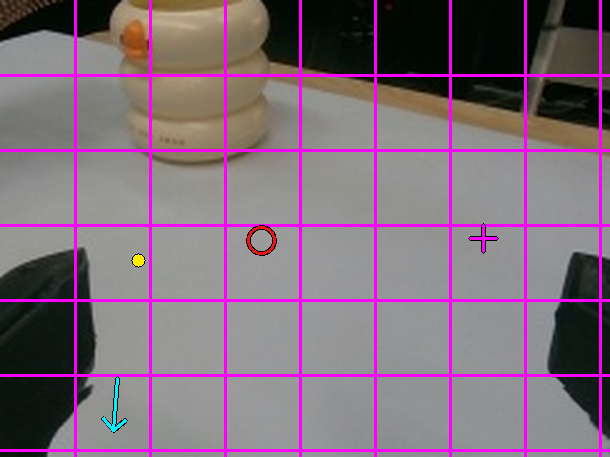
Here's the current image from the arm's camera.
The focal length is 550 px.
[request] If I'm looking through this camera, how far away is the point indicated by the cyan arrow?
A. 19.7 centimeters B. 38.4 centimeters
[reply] A.
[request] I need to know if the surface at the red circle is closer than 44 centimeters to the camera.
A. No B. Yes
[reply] B.
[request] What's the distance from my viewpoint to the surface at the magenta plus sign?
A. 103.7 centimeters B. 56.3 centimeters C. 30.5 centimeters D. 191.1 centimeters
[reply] C.
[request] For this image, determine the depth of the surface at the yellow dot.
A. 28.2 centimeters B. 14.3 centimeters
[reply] A.
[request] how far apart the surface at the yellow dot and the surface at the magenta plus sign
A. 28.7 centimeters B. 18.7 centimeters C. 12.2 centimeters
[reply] B.
